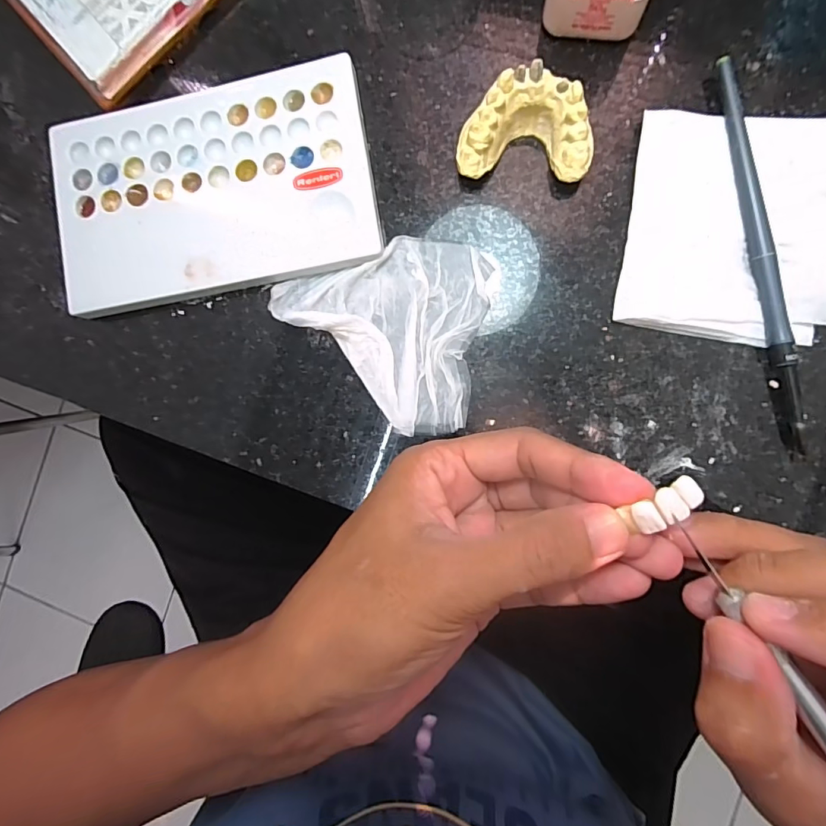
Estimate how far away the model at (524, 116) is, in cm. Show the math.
Opposite edges: (458, 138), (593, 138)
Physical size across the view ≈ 5.8 cm
Size in the image = 593 − 458 = 135 px
Focal length ≈ 470 px
Distance = focal length × physical size ÷ size in the image = 470 × 5.8 ÷ 135 = 20.2 cm
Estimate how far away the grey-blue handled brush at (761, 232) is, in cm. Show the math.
Opposite edges: (730, 60), (796, 453)
Physical size across the view ≈ 16.4 cm
Size in the image = √((796 − 730)² + (453 − 60)²) = 399 px
Distance = focal length × physical size ÷ size in the image = 470 × 16.4 ÷ 399 = 19.3 cm
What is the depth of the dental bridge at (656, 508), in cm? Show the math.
Opposite edges: (626, 527), (701, 489)
Physical size across the view ≈ 2.5 cm
Size in the image = √((701 − 626)² + (527 − 489)²) = 84 px
Distance = focal length × physical size ÷ size in the image = 470 × 2.5 ÷ 84 = 14.0 cm
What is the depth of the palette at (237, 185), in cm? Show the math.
Opposite edges: (56, 217), (369, 156)
Physical size across the view ≈ 15.0 cm
Size in the image = √((369 − 56)² + (217 − 156)²) = 319 px
Distance = focal length × physical size ÷ size in the image = 470 × 15.0 ÷ 319 = 22.1 cm
